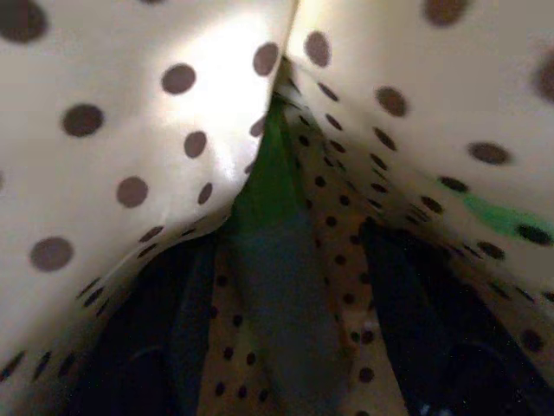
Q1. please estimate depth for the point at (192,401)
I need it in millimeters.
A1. roughly 65 mm

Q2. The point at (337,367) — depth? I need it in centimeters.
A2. roughly 9.7 cm

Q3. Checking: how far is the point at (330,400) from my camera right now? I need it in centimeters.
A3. roughly 9.6 cm

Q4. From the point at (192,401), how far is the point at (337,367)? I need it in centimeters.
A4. roughly 4.7 cm

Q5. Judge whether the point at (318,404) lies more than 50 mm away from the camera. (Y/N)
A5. Y

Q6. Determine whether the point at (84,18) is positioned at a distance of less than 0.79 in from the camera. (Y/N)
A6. N

